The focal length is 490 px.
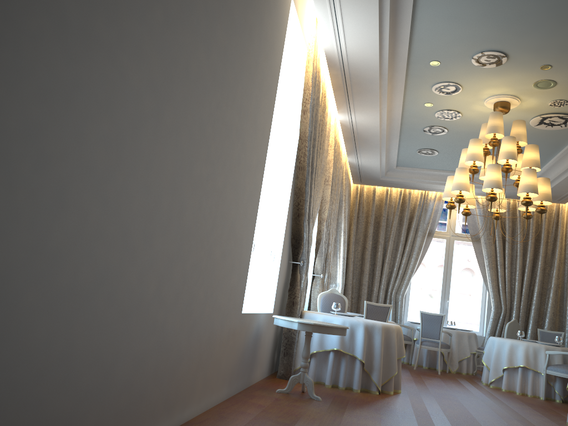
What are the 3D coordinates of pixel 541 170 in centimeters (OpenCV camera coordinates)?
(528, -87, 1007)

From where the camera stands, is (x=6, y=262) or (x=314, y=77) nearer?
(x=6, y=262)

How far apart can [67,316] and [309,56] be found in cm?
494

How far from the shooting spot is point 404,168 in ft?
37.3

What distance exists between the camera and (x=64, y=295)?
2008 millimetres

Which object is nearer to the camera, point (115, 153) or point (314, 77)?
point (115, 153)

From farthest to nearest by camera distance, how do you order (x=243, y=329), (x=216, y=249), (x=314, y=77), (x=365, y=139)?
(x=365, y=139), (x=314, y=77), (x=243, y=329), (x=216, y=249)

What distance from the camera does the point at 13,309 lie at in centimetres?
174

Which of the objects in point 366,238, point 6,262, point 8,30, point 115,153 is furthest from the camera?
point 366,238

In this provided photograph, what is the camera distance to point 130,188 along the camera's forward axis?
242 centimetres

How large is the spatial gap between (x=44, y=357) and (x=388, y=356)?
4.90m

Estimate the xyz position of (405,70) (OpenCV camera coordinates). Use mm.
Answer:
(1674, -1966, 6796)

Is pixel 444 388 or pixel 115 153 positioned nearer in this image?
pixel 115 153

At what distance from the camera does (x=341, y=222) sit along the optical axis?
10808 mm

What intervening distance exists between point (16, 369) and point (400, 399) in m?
4.88

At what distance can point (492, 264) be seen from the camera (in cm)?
1143

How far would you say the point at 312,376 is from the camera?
5.96m

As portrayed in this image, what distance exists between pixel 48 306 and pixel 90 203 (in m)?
0.46

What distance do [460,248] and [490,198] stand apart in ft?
41.0

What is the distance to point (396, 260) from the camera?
39.2 ft

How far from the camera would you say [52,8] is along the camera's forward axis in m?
1.76

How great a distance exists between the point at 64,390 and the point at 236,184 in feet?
7.39

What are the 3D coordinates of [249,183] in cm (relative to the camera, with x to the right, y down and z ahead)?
(-31, -26, 438)
